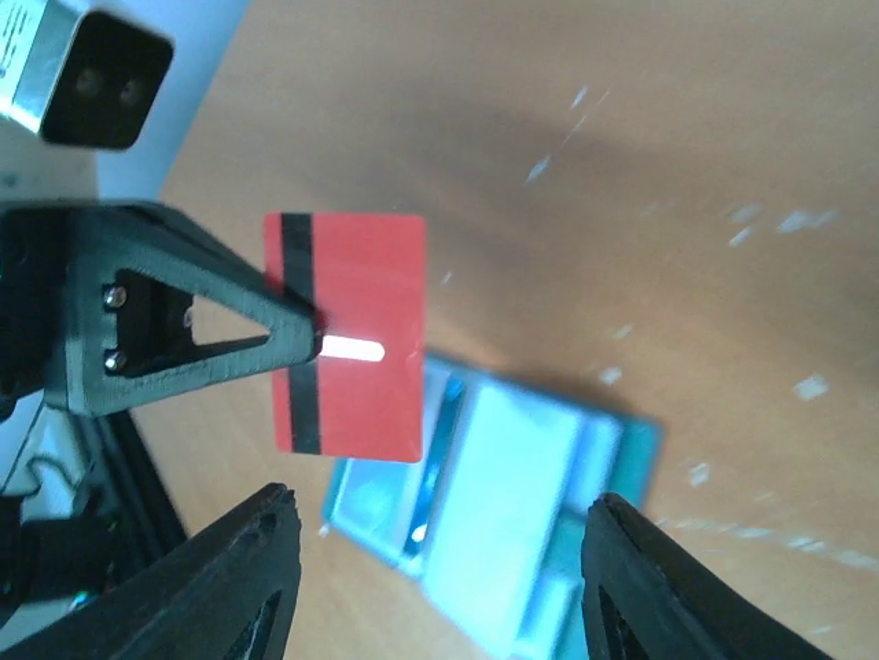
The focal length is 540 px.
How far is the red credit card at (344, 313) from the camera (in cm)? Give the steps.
True span ≈ 8.1 cm
Opposite edges: (344, 213), (344, 455)
Span in pixels = 455 - 213 = 242 px
Depth = focal length * true span / span in pixels = 540 * 8.1 / 242 = 18.1 cm
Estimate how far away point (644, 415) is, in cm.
20.6
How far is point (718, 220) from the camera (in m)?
0.205
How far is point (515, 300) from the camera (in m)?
0.255
